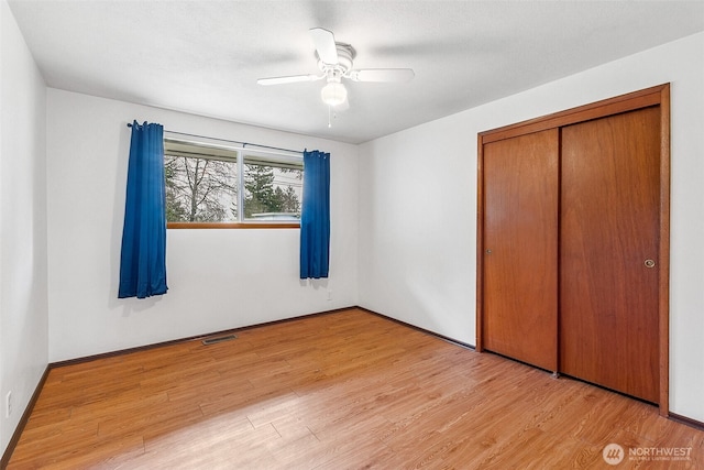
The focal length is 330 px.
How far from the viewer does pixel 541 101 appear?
2785 mm

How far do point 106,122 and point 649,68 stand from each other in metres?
4.40

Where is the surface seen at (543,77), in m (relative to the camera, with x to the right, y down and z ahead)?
(1.55, -1.27, 2.63)

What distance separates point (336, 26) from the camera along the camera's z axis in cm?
193

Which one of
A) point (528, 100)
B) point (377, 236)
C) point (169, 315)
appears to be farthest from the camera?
point (377, 236)

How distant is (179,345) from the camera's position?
341 centimetres

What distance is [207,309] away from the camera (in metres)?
3.67

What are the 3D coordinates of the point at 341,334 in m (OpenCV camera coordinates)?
(-0.12, 1.15, 3.80)

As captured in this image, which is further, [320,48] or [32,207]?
[32,207]

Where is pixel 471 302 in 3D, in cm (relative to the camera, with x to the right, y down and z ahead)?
(123, 69, 336)

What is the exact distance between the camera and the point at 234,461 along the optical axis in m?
1.76

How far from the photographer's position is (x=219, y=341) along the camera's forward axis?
351 cm

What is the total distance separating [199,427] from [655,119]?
362 cm

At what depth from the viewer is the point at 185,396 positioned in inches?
95.2

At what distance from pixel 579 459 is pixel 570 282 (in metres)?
1.35

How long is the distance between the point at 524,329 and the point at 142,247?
363 cm

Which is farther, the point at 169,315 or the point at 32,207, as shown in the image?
the point at 169,315

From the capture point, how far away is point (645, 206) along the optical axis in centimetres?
227

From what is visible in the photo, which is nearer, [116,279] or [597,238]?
[597,238]

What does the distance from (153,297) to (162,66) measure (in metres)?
2.19

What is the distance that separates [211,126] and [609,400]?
4.38 meters

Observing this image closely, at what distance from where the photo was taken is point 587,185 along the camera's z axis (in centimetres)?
256

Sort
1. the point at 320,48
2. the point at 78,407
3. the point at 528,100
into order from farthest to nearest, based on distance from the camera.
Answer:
the point at 528,100
the point at 78,407
the point at 320,48
